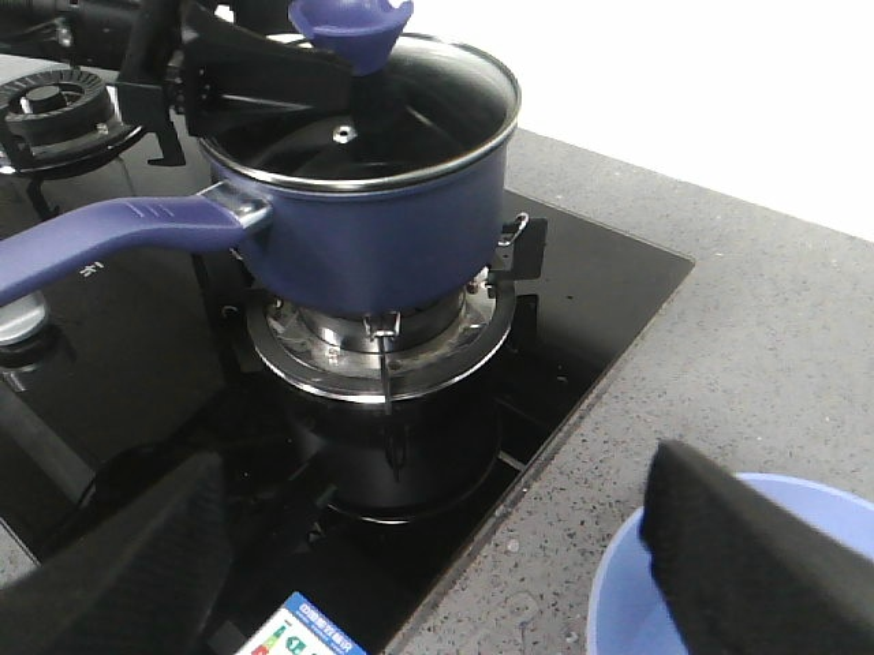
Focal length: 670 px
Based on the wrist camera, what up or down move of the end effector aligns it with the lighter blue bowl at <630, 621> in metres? down by 0.144 metres
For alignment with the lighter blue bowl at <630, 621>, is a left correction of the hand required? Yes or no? no
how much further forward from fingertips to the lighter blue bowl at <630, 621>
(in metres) 0.114 metres
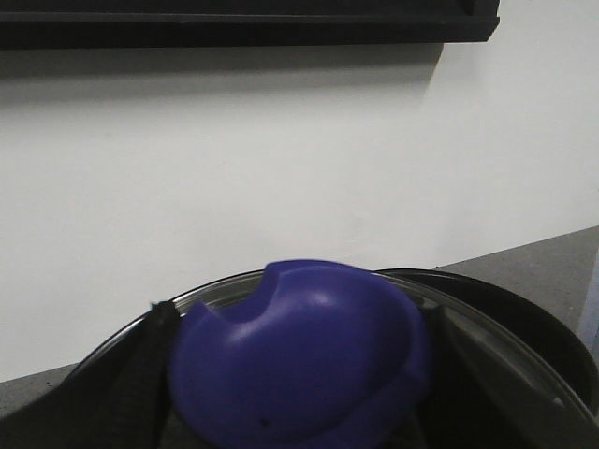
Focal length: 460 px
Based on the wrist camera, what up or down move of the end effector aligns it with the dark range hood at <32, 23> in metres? up by 0.077 metres
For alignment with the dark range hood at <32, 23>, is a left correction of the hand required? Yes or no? yes
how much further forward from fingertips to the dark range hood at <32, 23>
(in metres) 0.229 metres
